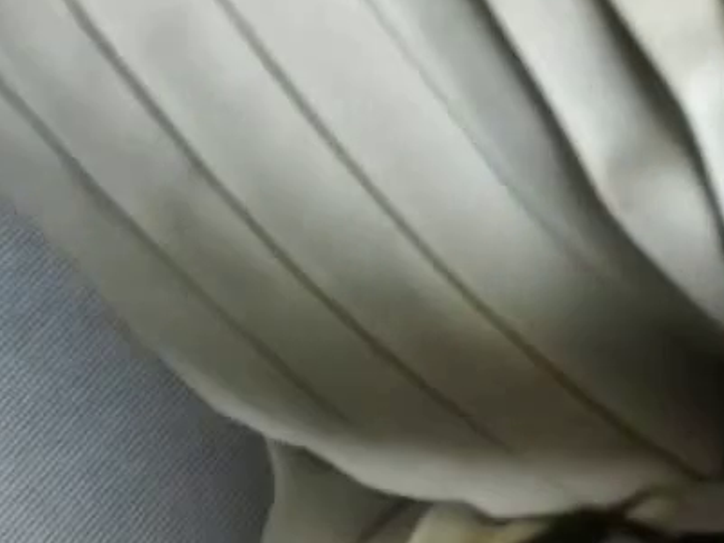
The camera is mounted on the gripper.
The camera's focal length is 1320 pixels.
Q: Roughly how far is point column 38, row 493 from point column 87, row 435 in the actual scene?
A: Approximately 1.6 centimetres.
Q: Roughly how far is point column 152, row 525 from point column 6, row 222 in the actual scene?
A: Approximately 7.5 centimetres.
Q: I want to know how far point column 87, row 435 is from the camera.
A: Roughly 29.8 centimetres from the viewpoint.
